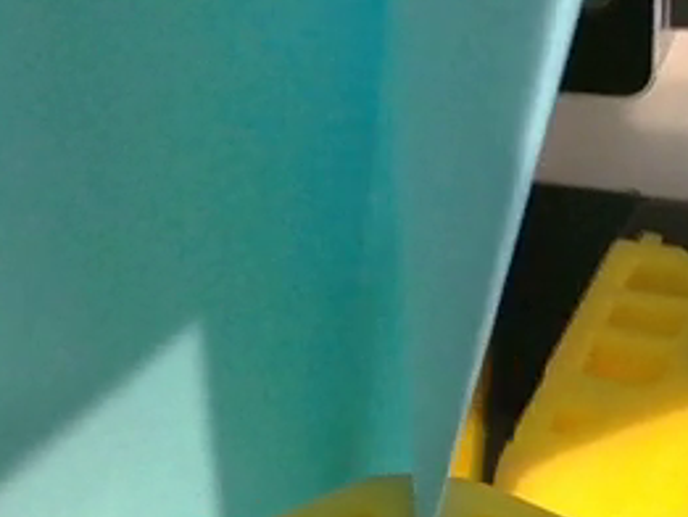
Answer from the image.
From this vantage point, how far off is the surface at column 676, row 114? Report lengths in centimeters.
19.7 centimeters.
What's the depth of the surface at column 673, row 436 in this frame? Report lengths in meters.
0.131 meters.
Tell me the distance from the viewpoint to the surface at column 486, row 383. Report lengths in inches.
8.2 inches.
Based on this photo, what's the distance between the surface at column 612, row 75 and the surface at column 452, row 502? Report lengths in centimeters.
12.3 centimeters.
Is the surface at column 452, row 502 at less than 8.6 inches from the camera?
Yes.
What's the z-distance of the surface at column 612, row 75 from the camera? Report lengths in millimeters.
189 millimeters.
